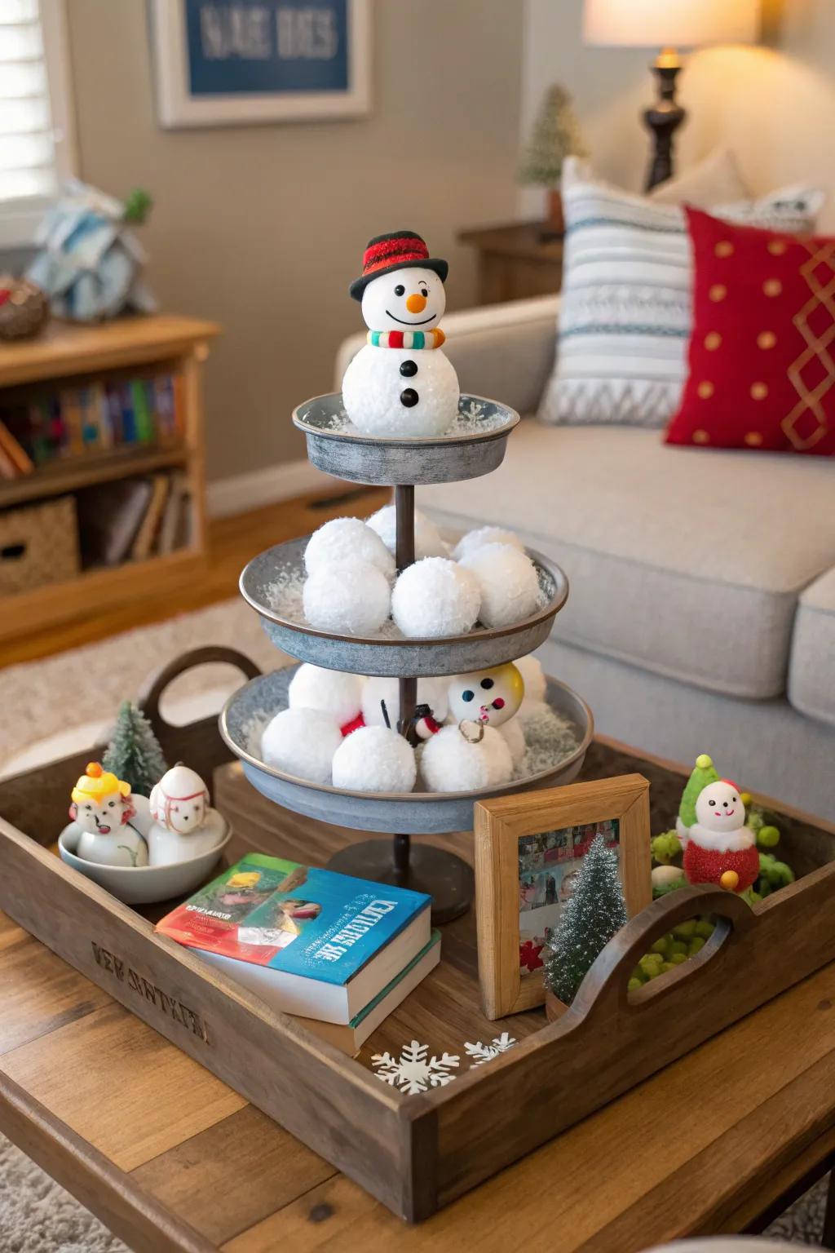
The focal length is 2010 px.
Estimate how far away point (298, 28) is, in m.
3.831
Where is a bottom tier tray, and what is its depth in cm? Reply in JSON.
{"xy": [381, 804], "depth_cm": 175.0}
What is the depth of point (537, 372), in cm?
307.2
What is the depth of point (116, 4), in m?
3.516
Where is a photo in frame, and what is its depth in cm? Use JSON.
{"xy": [547, 874], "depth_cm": 174.4}
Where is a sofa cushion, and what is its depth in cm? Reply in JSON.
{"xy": [635, 297], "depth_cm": 291.5}
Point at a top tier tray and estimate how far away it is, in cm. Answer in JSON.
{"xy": [406, 455], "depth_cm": 170.6}
